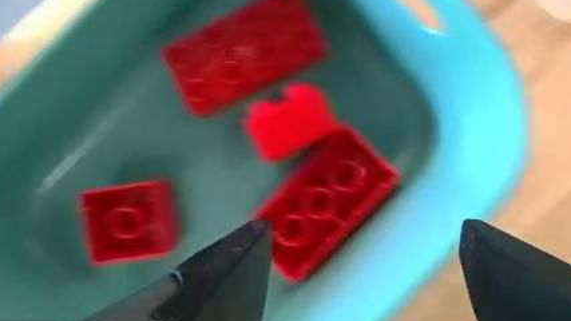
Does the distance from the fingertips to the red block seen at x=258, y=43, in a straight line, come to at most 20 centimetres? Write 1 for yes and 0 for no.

1

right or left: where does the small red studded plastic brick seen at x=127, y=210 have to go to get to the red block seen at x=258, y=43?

right

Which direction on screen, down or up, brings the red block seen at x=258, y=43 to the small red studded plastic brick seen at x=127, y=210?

down

